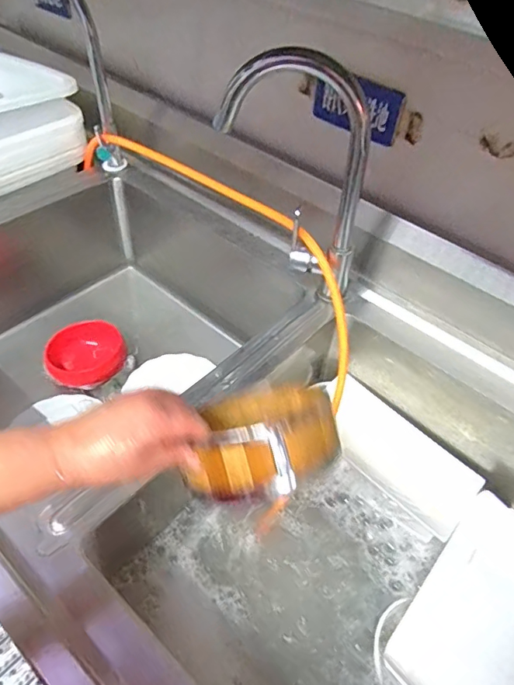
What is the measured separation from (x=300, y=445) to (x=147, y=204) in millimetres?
785

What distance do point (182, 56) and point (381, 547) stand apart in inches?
40.42

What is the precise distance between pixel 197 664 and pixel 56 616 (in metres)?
0.22

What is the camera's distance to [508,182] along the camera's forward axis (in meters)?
0.65

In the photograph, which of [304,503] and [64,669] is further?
[304,503]

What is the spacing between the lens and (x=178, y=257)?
4.020 feet

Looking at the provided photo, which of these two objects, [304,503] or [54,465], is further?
[304,503]

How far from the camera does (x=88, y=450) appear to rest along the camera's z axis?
384mm

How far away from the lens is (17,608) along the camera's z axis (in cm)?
47.2

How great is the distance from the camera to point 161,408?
412mm

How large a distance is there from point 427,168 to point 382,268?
19.3 cm

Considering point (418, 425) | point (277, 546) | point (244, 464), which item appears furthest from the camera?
point (418, 425)

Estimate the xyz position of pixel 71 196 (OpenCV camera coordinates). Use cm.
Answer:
(-38.1, -30.1, 101.0)

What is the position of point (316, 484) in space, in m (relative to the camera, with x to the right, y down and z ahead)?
(0.094, 0.225, 0.780)

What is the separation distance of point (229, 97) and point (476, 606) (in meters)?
0.75

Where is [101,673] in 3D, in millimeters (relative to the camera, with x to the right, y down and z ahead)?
(-143, 305, 452)

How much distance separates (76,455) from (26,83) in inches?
40.86

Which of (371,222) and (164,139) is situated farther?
(164,139)

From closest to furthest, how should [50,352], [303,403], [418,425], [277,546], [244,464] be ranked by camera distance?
[244,464]
[303,403]
[277,546]
[418,425]
[50,352]

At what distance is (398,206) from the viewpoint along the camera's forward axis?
2.528ft

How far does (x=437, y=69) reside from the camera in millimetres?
638

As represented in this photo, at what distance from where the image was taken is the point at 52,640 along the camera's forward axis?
1.532ft

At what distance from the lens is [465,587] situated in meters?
0.68
